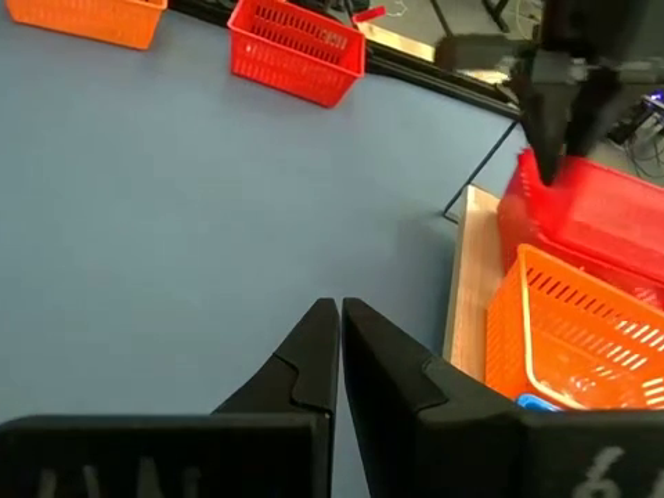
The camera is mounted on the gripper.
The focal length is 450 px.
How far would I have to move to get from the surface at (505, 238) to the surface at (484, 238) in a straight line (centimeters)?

1.7 centimetres

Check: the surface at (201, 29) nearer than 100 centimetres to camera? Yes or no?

yes

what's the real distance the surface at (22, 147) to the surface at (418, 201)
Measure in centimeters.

35.9 centimetres

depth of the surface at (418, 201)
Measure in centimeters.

47.6 centimetres

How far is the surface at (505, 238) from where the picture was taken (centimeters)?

39.0 centimetres

